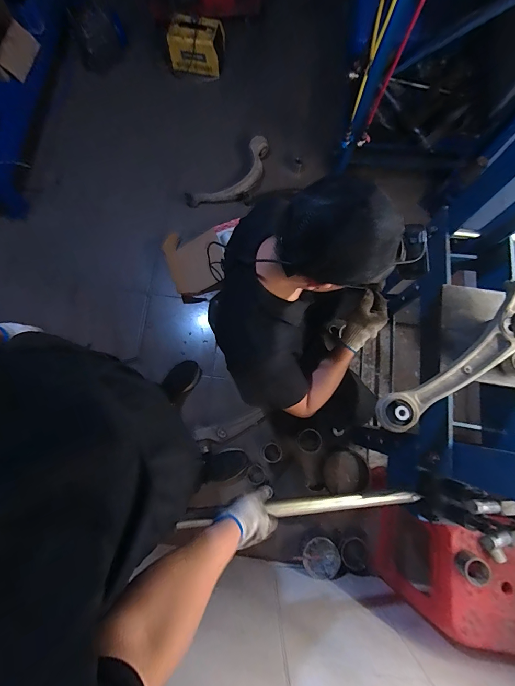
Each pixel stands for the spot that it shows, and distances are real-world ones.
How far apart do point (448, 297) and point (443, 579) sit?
2.169 ft

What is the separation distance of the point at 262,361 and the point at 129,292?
96.2 centimetres

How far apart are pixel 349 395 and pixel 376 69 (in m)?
1.022

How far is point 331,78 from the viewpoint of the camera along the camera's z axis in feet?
4.251

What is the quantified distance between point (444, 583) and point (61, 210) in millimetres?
1866

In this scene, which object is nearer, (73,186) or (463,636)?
(463,636)

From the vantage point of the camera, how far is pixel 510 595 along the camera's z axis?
2.594 ft

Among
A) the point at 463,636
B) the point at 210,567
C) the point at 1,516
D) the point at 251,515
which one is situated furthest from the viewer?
the point at 463,636

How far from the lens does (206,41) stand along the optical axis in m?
1.408

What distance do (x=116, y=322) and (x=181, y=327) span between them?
29.3cm

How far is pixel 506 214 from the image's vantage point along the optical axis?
732 mm

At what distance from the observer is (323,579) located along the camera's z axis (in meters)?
1.083

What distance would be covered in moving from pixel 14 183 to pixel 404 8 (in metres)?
1.511

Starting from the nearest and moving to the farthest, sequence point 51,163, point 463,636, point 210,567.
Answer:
1. point 210,567
2. point 463,636
3. point 51,163

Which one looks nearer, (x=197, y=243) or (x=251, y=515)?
(x=251, y=515)

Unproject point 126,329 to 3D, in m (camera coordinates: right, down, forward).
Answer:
(-0.554, -0.060, 1.386)

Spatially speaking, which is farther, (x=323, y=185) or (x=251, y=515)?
(x=251, y=515)

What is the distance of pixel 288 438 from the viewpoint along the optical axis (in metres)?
1.219

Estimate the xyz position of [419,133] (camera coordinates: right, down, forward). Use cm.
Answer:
(60.8, -79.3, 124.0)

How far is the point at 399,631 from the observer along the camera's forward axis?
87.9cm

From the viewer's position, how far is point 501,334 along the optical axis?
614 millimetres

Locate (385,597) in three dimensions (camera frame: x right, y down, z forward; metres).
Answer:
(0.369, 0.738, 1.019)

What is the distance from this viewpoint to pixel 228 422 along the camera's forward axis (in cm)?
124.5
